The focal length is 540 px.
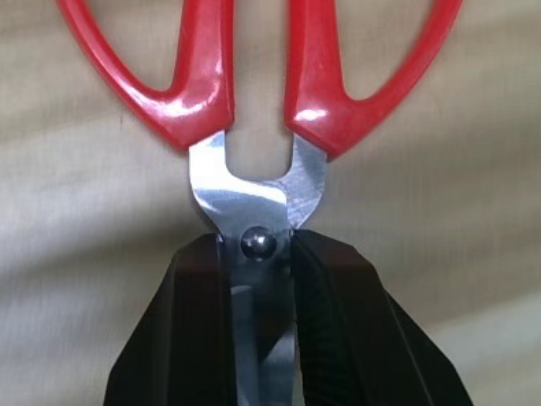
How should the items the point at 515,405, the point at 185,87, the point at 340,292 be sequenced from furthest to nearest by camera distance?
1. the point at 515,405
2. the point at 185,87
3. the point at 340,292

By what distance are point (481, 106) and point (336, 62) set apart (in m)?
0.035

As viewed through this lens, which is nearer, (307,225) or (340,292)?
(340,292)

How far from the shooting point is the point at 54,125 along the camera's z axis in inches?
3.97

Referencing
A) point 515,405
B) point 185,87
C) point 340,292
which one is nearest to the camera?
point 340,292

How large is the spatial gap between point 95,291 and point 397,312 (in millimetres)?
56

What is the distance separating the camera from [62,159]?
10.0 centimetres

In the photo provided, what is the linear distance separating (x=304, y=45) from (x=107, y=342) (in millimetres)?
68

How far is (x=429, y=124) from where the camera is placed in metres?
0.116

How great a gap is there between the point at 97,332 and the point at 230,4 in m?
0.067

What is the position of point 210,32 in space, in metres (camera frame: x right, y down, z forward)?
(-0.011, -0.032, 0.099)

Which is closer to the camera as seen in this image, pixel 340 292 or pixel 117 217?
pixel 340 292

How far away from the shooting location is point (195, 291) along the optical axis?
76 millimetres

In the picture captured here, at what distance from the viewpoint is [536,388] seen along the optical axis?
4.71 inches

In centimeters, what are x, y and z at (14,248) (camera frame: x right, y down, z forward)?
(-4.9, 0.9, 9.9)

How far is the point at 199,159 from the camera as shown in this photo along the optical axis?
0.324 feet

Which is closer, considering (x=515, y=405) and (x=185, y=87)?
(x=185, y=87)

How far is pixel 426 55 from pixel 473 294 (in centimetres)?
5.0

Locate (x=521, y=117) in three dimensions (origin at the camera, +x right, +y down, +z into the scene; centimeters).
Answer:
(5.3, -1.8, 12.0)

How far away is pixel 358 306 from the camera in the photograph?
0.244 ft

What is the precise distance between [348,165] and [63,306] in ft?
0.203

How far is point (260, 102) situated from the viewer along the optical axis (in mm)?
106

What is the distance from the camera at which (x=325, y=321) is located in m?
0.076
